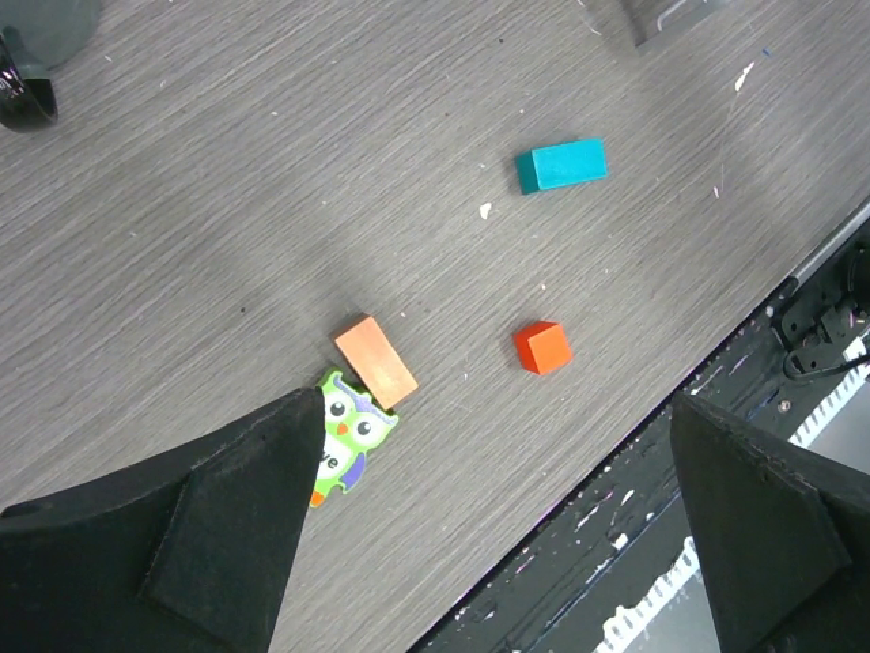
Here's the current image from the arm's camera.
Question: If the dark mug drifted to the left in the image and the teal block located at (567, 163) didn't move, would the two get closer horizontally?
Answer: no

Question: To close the horizontal gap between the dark mug and the gripper by moving only the dark mug, should it be shifted left or right?
Answer: right

Question: In a depth map coloured red for near and blue for far, would the teal block located at (567, 163) be redder than the dark mug?
Answer: no

Question: If the photo were flipped horizontally, which side would the teal block located at (567, 163) be on, left or right?
Answer: left

